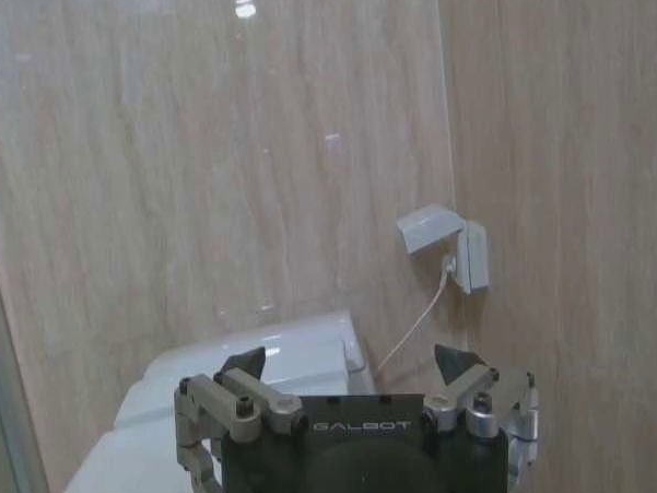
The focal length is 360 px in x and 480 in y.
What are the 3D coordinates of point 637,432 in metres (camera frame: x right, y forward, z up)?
(0.328, 0.362, -0.148)

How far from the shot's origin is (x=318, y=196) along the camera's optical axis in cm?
77.3

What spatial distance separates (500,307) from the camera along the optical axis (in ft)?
2.009

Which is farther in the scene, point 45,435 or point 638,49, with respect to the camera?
point 45,435

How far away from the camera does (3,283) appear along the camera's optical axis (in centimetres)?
77.4

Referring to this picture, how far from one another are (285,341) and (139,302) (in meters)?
0.369

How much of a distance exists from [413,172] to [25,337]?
89.1cm

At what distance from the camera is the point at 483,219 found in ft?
2.119

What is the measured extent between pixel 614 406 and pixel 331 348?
1.216 feet

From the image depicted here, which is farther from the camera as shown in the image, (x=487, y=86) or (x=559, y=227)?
(x=487, y=86)

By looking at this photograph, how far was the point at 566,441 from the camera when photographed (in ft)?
1.557

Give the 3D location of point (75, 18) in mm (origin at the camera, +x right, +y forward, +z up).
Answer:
(-510, 726, 346)

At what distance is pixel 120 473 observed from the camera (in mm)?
469

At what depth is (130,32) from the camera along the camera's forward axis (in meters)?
0.727

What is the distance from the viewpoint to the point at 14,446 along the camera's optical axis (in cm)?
84.0

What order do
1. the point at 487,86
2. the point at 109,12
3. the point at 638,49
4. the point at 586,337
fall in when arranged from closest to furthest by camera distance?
the point at 638,49 < the point at 586,337 < the point at 487,86 < the point at 109,12

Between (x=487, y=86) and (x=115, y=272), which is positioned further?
(x=115, y=272)

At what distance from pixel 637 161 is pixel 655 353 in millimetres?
142

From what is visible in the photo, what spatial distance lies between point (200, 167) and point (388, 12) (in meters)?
0.472

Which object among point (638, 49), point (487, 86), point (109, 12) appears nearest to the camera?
point (638, 49)

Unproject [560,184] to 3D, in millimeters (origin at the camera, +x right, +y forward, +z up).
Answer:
(296, 440, 60)

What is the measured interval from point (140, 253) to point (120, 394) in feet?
0.803

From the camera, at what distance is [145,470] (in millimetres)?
472
